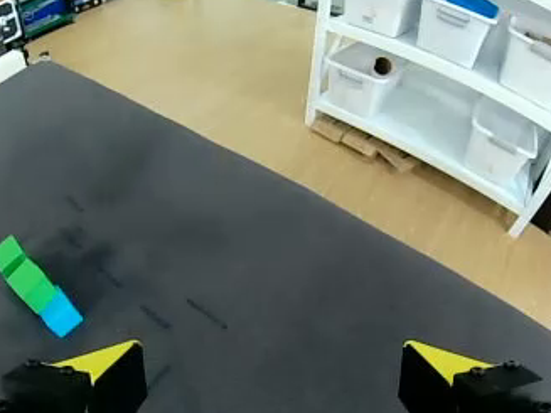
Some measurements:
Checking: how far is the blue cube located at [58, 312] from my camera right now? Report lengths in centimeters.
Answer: 25.9 centimeters
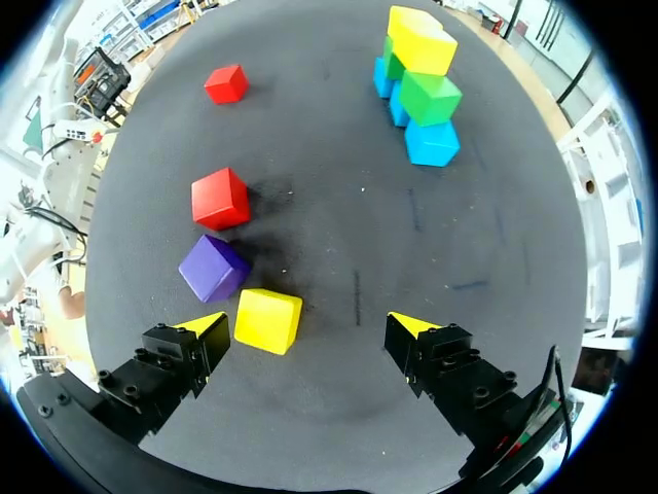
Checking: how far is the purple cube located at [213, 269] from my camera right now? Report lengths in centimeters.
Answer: 11.3 centimeters
